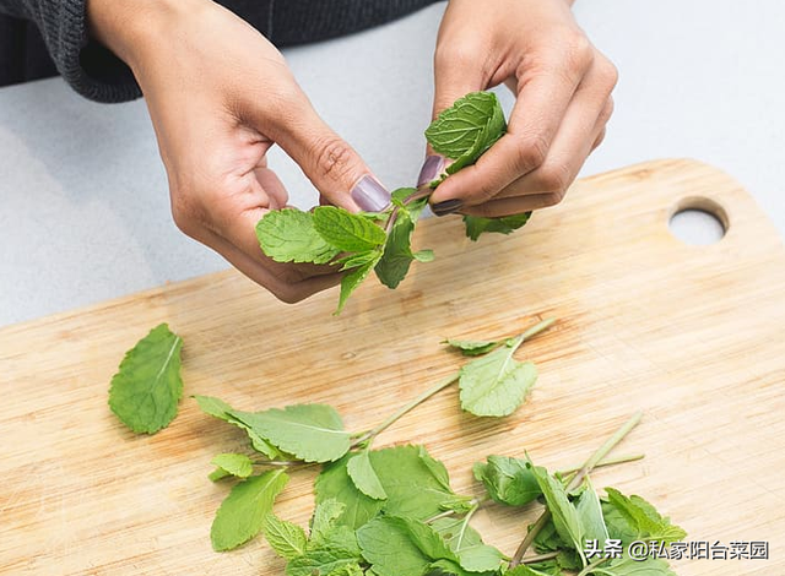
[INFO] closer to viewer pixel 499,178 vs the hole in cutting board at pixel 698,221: pixel 499,178
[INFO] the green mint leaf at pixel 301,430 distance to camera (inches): 24.2
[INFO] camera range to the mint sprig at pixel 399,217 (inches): 23.7
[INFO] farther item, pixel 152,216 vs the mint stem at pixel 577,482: pixel 152,216
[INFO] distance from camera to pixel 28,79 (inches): 31.2
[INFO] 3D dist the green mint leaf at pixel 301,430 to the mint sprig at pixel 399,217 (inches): 3.9
